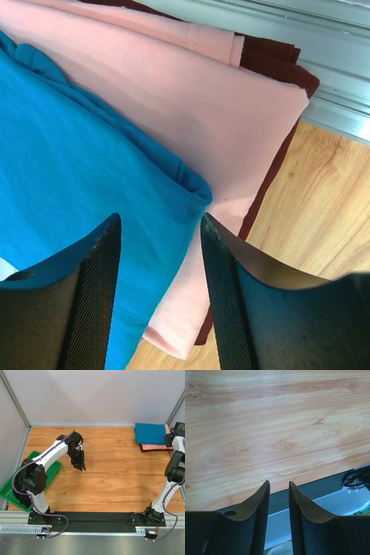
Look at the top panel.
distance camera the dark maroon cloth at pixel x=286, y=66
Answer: 15.4 cm or so.
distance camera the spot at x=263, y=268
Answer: 8.6 cm or so.
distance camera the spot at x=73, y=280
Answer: 7.3 cm or so.
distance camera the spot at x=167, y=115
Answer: 17.2 cm or so.
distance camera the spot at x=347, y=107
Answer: 18.1 cm or so.
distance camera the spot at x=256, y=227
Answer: 22.6 cm or so.
